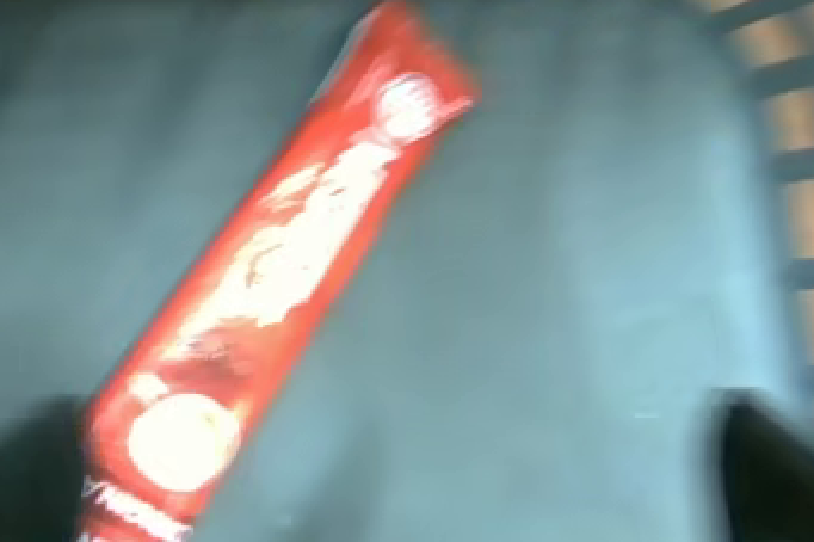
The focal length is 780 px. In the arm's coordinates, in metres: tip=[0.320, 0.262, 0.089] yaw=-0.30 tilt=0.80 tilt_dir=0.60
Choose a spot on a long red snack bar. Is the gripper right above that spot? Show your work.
Long red snack bar: at (275, 268)
Going straight down, the gripper lands at: (196, 367)
Gap right in the picture ~ 0.017 m
Gap up in the picture ~ 0.021 m
Picture right, in the arm's axes = (cos(yaw), sin(yaw)) = (cos(-0.30), sin(-0.30)) = (0.955, -0.296)
Picture up, in the arm's axes = (-sin(yaw), cos(yaw)) = (0.296, 0.955)
Move = gap right * picture right + gap up * picture up = 0.017 * (0.955, -0.296) + 0.021 * (0.296, 0.955) = (0.022, 0.015) m
Target = tip + move = (0.320, 0.262) + (0.022, 0.015) = (0.342, 0.277) m
Length of the move = sqrt(0.022**2 + 0.015**2) = 0.027 m
Lined up (within 0.02 m)? 0.027 >= 0.02, so no
